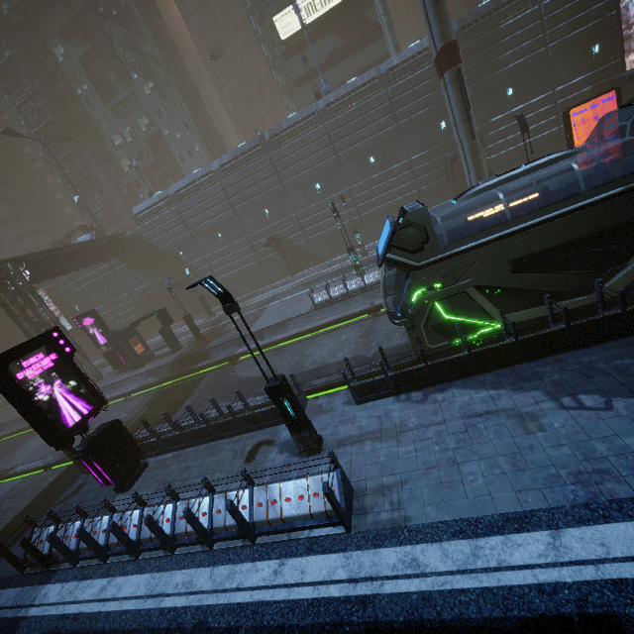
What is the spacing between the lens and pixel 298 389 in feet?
36.9

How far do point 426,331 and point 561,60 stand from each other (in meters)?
29.9

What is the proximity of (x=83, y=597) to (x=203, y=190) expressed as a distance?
111ft

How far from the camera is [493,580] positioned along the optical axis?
4.86 m

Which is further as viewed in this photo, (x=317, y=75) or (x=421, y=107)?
(x=317, y=75)

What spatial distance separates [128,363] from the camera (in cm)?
2867

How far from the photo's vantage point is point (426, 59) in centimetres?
2672

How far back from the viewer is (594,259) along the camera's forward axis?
342 inches

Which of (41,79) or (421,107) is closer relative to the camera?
(421,107)

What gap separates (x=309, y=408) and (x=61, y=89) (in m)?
61.1

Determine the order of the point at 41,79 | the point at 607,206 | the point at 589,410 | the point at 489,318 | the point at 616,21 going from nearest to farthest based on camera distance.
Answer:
1. the point at 589,410
2. the point at 607,206
3. the point at 489,318
4. the point at 616,21
5. the point at 41,79

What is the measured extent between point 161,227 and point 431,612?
39412 millimetres

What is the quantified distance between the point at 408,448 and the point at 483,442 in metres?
1.68

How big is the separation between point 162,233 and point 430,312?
34881 millimetres

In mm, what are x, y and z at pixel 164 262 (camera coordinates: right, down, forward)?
(-18153, -6564, 37844)

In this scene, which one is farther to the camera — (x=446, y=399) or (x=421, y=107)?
(x=421, y=107)

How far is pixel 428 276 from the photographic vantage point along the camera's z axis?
9.52 m

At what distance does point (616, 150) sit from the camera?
24.5 metres

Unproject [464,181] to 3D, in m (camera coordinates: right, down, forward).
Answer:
(13.76, -12.64, 29.64)

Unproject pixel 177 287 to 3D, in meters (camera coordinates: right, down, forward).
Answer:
(-15.67, -3.29, 35.69)

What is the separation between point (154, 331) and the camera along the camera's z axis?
42250 mm

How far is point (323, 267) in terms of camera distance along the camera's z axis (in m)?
32.2

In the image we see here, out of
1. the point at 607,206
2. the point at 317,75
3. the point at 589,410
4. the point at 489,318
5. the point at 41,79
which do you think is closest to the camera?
the point at 589,410
